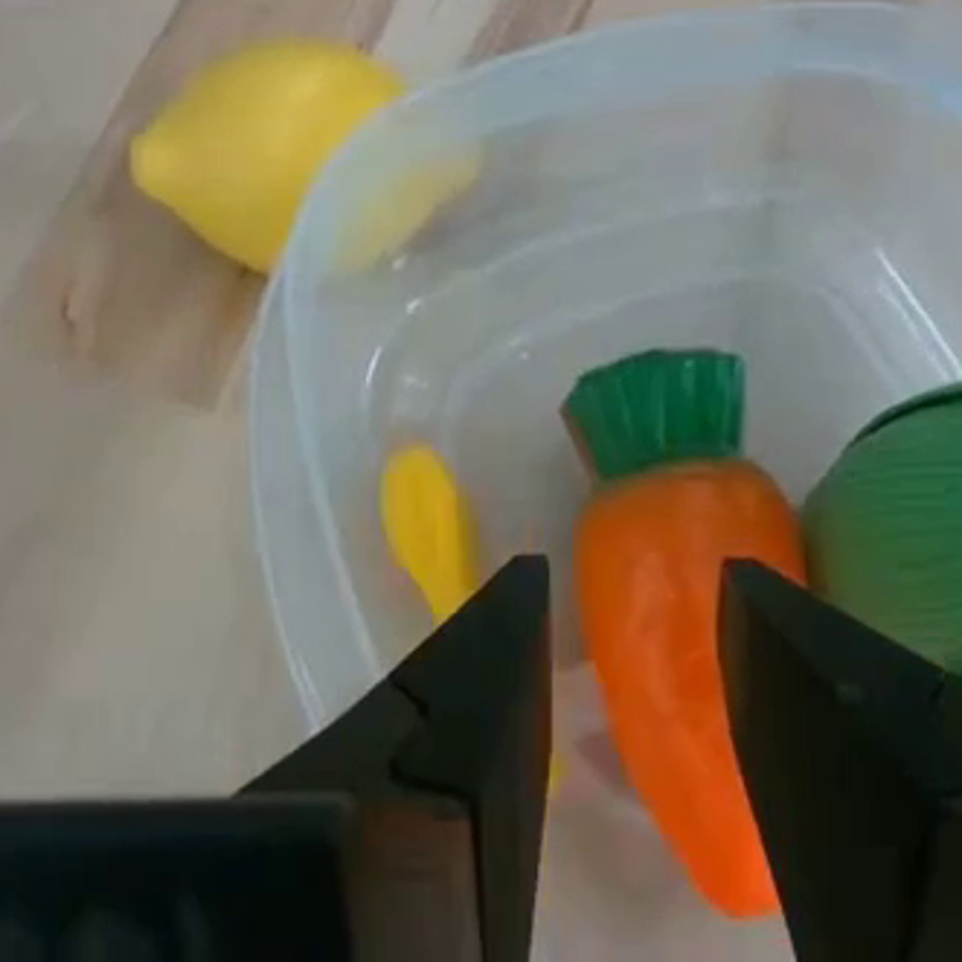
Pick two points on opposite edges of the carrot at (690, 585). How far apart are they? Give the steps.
Actual size ≈ 9.3 cm
Edge pixels: (674, 348), (713, 905)
Apparent size = √((713 - 674)² + (905 - 348)²) = 558 px
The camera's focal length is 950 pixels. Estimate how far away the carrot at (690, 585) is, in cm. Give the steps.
Distance = focal length · actual size / apparent size = 950 · 9.3 / 558 = 15.8 cm
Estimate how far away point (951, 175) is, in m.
0.24
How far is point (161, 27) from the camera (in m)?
0.21
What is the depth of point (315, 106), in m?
0.16
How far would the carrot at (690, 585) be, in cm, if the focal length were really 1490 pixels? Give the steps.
Distance = focal length · actual size / apparent size = 1490 · 9.3 / 558 = 24.8 cm
